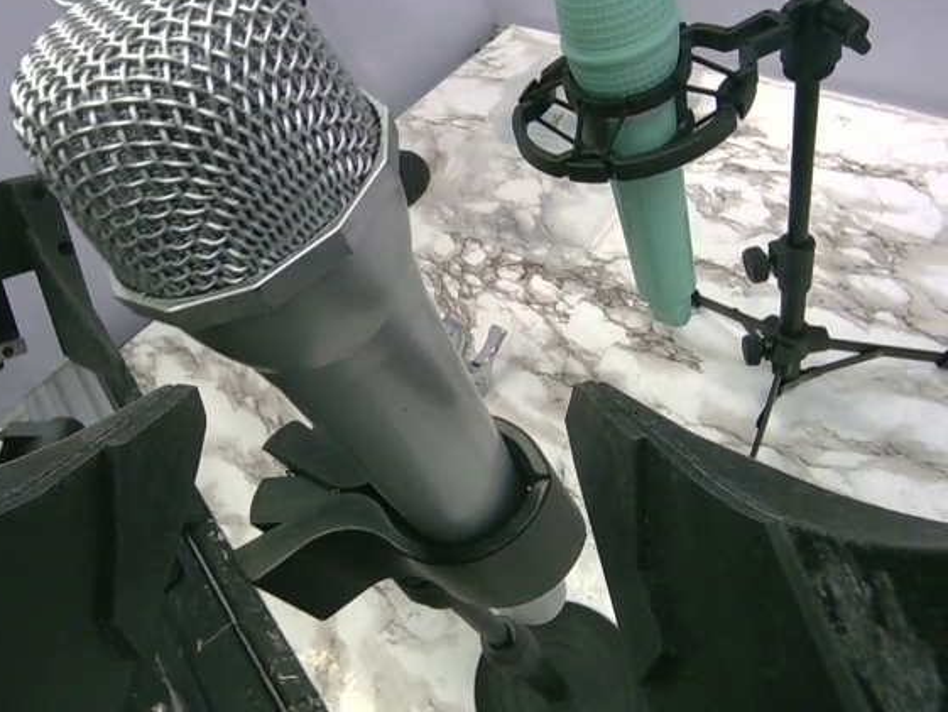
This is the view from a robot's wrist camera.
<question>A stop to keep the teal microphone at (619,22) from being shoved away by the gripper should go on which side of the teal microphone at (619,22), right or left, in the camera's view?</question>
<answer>Right.</answer>
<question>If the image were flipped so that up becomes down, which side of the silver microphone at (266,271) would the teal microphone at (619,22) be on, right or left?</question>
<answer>Right.</answer>
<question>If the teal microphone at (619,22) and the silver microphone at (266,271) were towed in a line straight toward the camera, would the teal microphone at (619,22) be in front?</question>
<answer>No.</answer>
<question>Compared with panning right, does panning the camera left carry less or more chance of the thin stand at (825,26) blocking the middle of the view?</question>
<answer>Less.</answer>
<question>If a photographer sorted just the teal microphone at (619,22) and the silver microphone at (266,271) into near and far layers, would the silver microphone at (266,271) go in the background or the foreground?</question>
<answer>The foreground.</answer>
